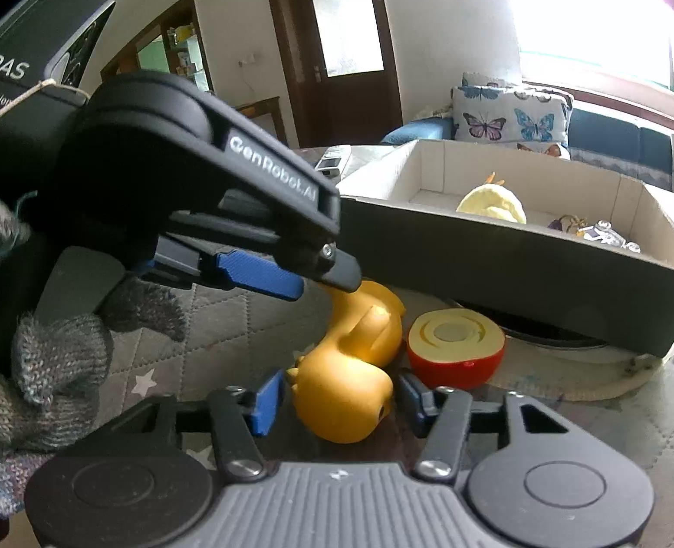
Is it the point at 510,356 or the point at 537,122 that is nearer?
the point at 510,356

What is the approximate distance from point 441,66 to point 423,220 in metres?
1.890

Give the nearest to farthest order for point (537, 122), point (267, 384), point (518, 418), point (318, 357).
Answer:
1. point (518, 418)
2. point (267, 384)
3. point (318, 357)
4. point (537, 122)

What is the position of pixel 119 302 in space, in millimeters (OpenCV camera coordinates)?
(-74, 9, 92)

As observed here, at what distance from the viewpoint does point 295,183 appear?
0.090 meters

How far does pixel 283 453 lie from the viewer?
143 mm

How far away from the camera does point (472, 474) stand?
5.0 cm

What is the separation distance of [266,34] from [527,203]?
244.8cm

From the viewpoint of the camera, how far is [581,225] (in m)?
0.222

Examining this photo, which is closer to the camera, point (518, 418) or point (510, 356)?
point (518, 418)

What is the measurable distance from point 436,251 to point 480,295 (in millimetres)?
42

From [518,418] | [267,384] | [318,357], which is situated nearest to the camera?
[518,418]

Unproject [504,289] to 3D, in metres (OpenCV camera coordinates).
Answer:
(0.105, 0.009, 0.184)

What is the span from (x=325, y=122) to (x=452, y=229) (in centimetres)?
246.9

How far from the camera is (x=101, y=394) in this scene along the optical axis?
19.0cm

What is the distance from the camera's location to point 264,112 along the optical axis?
212.1 centimetres

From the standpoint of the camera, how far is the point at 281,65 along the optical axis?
6.580 feet

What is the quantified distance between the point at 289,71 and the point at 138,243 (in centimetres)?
244.2

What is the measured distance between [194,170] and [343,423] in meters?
0.111

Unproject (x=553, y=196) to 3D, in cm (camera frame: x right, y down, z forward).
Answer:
(22.9, -8.7, 28.0)

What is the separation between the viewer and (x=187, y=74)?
2523mm

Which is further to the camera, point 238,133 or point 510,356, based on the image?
point 510,356

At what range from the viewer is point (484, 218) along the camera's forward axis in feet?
0.555
